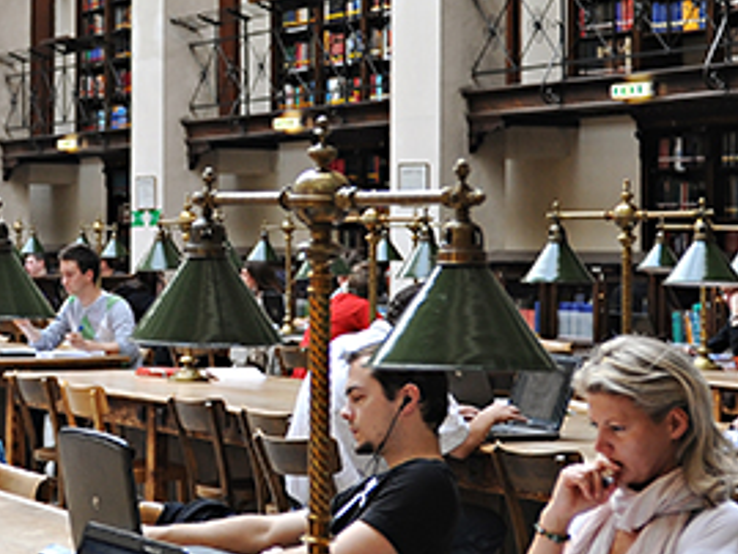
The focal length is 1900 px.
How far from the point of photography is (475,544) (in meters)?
4.24

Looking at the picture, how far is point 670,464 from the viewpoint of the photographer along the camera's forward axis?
325cm

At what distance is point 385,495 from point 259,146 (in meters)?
10.5

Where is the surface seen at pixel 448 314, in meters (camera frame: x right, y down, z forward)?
(0.10, 0.05, 2.49)

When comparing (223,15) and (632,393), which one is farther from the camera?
(223,15)

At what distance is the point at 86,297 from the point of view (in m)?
10.1

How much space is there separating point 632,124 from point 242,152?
352 centimetres

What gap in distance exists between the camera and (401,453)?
3665mm

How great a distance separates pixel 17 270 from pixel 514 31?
773cm

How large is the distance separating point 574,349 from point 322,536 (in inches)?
292

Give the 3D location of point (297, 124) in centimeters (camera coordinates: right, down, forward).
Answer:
(-43, -92, 1153)

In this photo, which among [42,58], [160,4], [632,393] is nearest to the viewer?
[632,393]

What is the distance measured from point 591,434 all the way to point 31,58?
10487mm

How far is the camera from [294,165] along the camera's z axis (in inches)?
569

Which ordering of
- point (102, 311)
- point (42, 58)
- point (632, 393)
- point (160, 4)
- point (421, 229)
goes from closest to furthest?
point (632, 393), point (421, 229), point (102, 311), point (160, 4), point (42, 58)

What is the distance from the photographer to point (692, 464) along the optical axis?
325 cm

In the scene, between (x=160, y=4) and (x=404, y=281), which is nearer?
(x=404, y=281)

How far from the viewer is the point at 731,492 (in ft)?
10.9

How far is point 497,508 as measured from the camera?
5852 millimetres

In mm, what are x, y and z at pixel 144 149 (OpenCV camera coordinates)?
(-1615, -921, 13644)

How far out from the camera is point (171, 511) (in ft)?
14.9

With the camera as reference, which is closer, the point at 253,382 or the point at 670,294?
the point at 253,382

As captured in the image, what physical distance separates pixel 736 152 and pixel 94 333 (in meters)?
3.70
